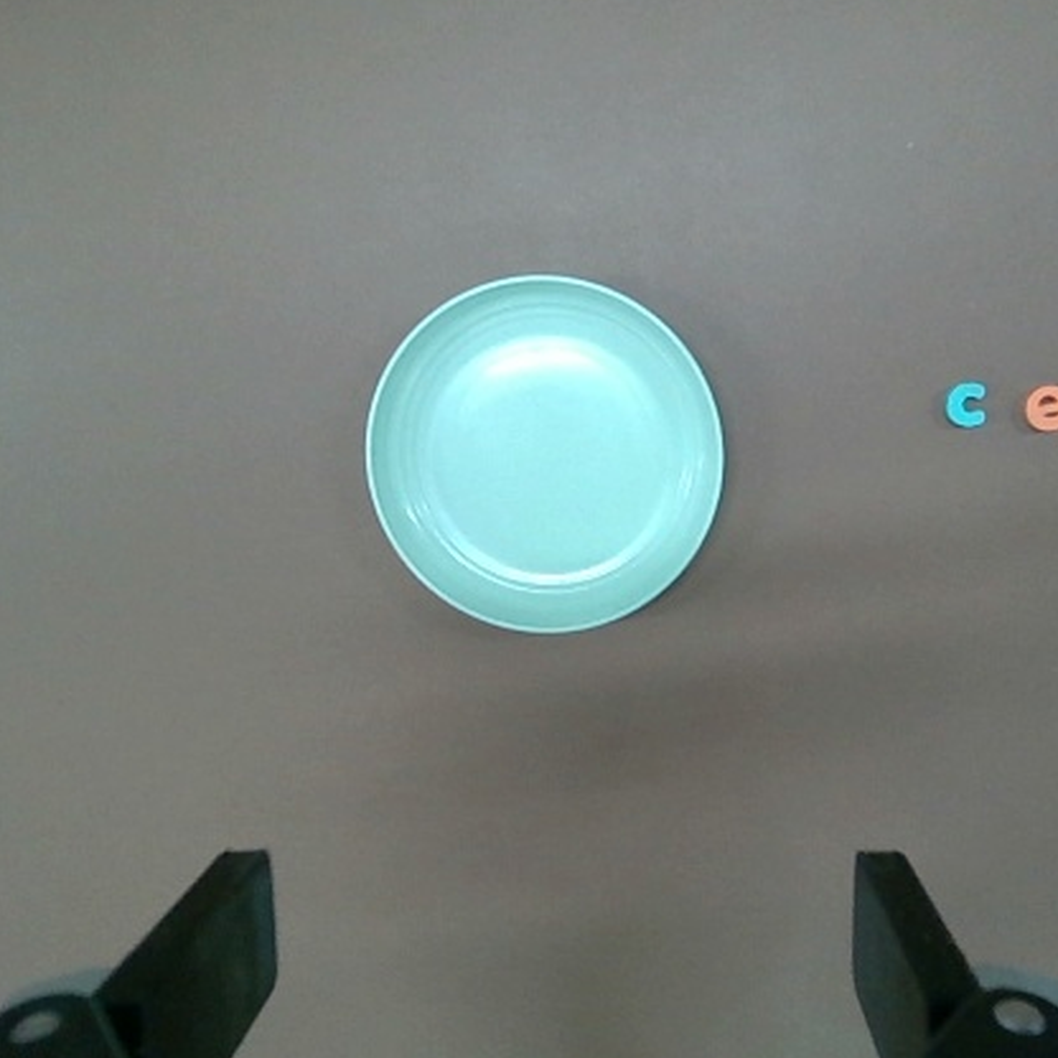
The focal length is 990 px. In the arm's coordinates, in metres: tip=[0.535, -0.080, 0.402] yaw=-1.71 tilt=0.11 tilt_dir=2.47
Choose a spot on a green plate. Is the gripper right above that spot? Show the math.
Green plate: at (548, 453)
Spot straight below the gripper: (648, 482)
Offset right in the picture ≈ -0.057 m
Offset up in the picture ≈ 0.017 m
Picture right, in the arm's axes = (cos(yaw), sin(yaw)) = (cos(-1.71), sin(-1.71)) = (-0.139, -0.990)
Picture up, in the arm's axes = (-sin(yaw), cos(yaw)) = (0.990, -0.139)
Move = offset right × picture right + offset up × picture up = -0.057 × (-0.139, -0.990) + 0.017 × (0.990, -0.139) = (0.025, 0.054) m
Target = tip + move = (0.535, -0.080) + (0.025, 0.054) = (0.560, -0.026) m
Length of the move = √(0.025² + 0.054²) = 0.060 m
Lined up (within 0.02 m)? 0.060 ≥ 0.02, so no
